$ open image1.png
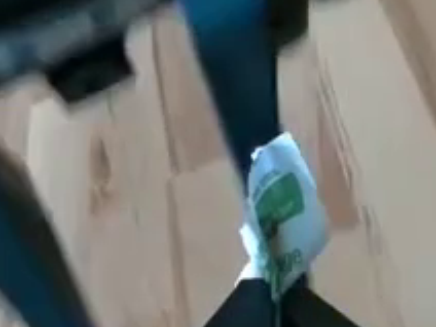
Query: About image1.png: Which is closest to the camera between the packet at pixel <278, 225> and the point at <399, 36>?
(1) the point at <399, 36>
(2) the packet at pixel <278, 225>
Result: 2
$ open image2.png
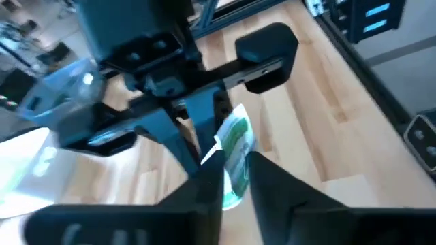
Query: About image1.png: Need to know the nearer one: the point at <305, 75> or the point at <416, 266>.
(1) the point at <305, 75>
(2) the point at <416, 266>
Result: 2
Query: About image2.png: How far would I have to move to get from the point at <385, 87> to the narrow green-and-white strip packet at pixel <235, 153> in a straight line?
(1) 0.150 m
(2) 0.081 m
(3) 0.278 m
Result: 3
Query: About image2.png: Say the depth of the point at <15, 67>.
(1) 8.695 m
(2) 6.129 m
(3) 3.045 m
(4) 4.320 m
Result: 3
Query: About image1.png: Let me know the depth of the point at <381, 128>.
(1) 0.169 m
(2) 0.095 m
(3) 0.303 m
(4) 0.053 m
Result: 3
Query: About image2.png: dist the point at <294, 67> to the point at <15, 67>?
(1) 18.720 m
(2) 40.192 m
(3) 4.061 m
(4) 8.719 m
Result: 3
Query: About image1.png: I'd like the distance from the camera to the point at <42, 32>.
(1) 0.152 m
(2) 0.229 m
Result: 1
